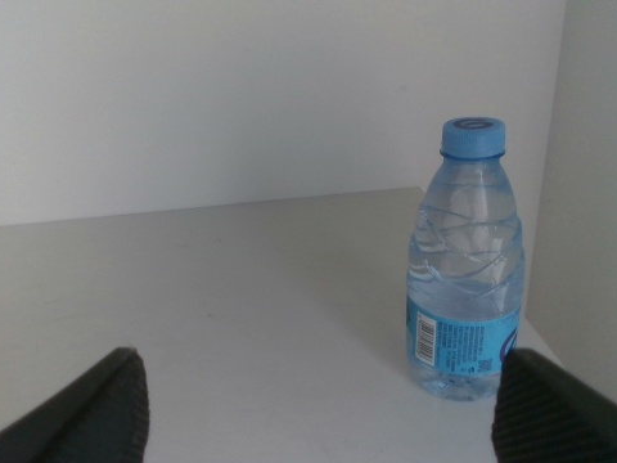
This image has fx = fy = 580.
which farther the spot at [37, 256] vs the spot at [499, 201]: spot at [37, 256]
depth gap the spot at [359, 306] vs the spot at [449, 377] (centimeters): 10
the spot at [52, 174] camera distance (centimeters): 61
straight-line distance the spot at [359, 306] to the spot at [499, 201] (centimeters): 17
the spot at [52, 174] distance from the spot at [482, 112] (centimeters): 46
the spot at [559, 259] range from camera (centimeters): 66
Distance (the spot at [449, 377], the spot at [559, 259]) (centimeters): 38
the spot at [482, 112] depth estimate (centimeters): 63
